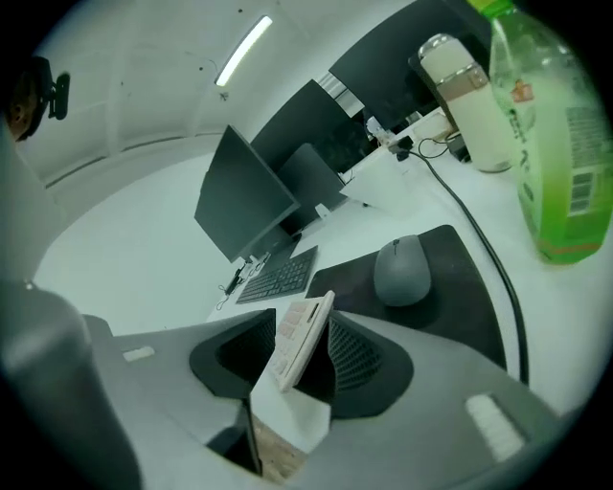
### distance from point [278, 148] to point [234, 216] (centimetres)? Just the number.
33.9

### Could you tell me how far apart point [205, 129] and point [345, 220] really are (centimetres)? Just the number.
383.5

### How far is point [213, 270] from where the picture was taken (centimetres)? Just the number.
148.2

